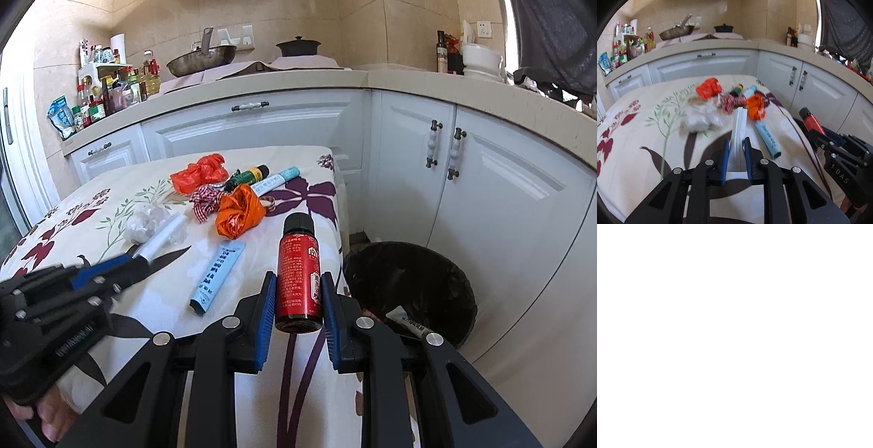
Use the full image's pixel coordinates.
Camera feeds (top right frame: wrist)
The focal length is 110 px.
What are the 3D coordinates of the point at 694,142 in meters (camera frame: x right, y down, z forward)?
(-0.069, 0.045, 0.162)

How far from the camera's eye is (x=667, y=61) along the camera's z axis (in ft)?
1.565

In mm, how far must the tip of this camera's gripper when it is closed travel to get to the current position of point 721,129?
67

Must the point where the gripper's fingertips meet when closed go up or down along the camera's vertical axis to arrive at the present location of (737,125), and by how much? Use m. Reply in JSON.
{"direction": "up", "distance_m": 0.022}

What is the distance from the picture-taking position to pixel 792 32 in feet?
2.177

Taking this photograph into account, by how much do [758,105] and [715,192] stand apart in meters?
0.169

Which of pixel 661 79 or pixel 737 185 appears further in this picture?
pixel 661 79

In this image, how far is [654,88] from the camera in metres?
0.348

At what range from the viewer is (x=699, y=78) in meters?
0.417

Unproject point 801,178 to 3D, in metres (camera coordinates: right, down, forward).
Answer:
(0.044, 0.043, 0.052)

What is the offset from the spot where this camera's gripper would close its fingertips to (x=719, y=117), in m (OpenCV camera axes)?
(-0.030, -0.032, 0.050)

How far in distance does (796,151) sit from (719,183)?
146mm

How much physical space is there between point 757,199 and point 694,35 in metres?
0.841

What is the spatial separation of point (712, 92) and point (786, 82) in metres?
0.521

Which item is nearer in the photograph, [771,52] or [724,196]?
[724,196]

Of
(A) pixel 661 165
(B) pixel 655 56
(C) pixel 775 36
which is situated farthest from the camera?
(C) pixel 775 36

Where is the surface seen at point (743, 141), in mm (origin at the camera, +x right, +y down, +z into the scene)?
(9, 31, 126)

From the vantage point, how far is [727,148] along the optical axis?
100 millimetres

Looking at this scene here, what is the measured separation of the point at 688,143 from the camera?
0.160m

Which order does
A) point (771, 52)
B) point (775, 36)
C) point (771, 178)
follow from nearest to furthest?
point (771, 178), point (771, 52), point (775, 36)

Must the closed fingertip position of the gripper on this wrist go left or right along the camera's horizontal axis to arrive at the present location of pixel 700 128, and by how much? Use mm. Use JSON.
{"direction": "left", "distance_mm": 59}

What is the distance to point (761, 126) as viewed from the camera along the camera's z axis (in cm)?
18.9

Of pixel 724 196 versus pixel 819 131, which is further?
pixel 819 131

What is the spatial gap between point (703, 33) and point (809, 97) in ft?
3.818

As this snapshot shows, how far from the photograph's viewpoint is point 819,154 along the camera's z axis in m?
0.454

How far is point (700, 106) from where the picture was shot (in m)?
0.244
